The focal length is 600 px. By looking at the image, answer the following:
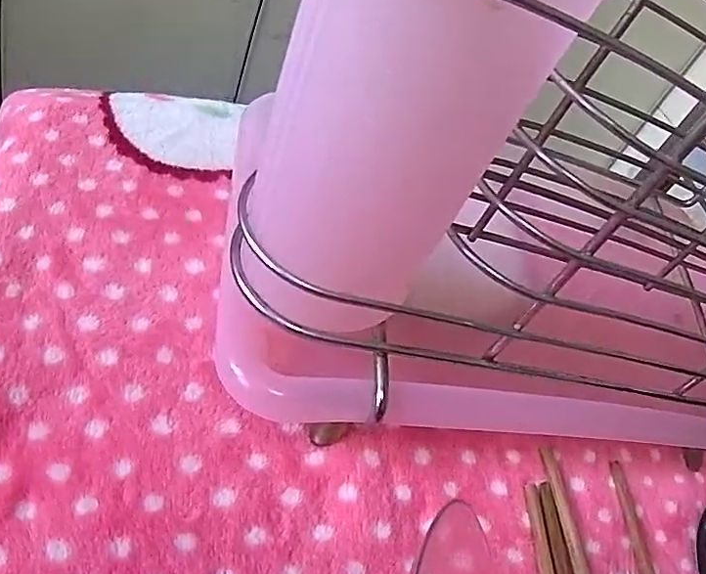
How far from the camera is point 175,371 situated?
0.674 feet

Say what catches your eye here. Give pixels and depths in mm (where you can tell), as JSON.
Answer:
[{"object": "clear plastic spoon", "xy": [448, 557]}, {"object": "pink drip tray", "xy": [510, 396], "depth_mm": 202}, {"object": "pink dotted towel", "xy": [98, 471], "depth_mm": 174}, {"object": "wire dish rack", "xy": [705, 109]}, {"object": "pink utensil cup", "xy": [401, 109], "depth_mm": 126}]

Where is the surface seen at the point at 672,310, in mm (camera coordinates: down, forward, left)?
(4, 260, -151)

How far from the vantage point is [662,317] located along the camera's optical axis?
0.254 meters

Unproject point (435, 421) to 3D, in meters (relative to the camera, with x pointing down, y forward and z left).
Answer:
(0.045, 0.195, -0.027)

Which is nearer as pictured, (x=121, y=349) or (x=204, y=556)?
(x=204, y=556)

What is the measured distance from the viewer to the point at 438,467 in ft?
0.697

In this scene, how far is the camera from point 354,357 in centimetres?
18.8

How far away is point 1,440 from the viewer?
0.169 metres

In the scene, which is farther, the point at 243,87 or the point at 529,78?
the point at 243,87

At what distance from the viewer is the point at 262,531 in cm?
17.8

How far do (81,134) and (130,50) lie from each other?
0.704 meters

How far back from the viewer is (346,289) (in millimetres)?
174

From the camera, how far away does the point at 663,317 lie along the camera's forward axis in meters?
0.254

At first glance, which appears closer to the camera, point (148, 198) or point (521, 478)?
point (521, 478)

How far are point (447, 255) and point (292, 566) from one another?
12.6 cm

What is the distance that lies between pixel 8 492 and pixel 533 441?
200mm

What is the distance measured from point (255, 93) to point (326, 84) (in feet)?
2.946
